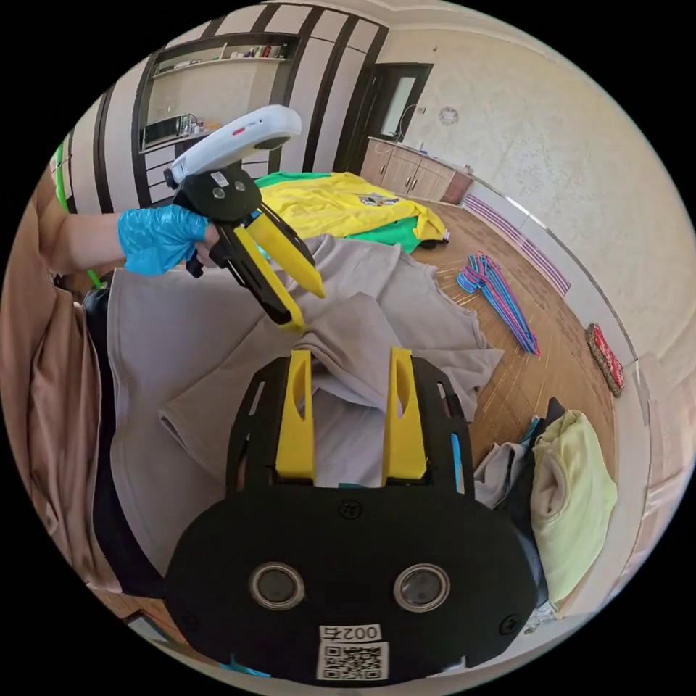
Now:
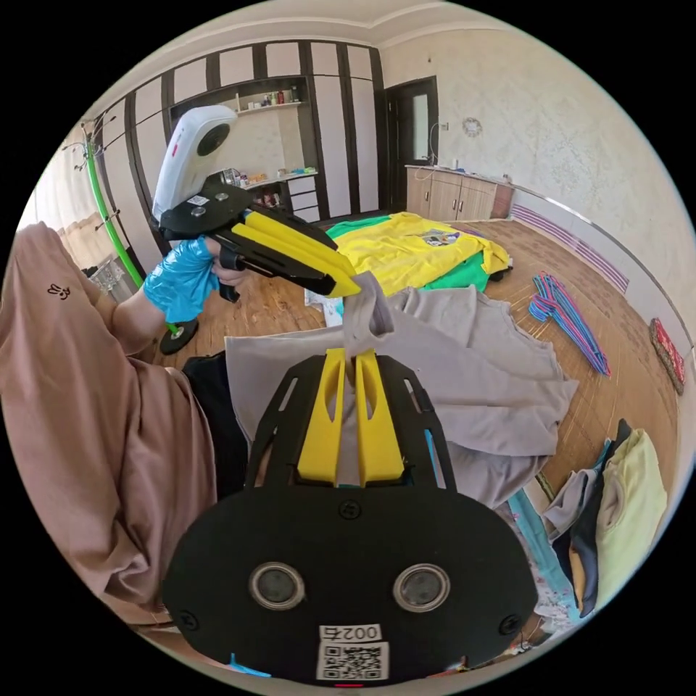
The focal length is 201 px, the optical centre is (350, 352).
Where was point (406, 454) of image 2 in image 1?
on the gripper
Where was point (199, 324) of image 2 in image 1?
hidden
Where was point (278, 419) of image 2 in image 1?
on the gripper
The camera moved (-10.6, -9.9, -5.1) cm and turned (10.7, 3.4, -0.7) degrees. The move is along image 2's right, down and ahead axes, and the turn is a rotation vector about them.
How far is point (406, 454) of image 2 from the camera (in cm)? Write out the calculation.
Same point in image 1: it moves with the camera, so can't triangulate
Depth by eye ≈ 6.4 cm
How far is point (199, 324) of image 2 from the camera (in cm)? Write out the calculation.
Same point in image 1: hidden, so can't triangulate
Depth by eye ≈ 152.2 cm
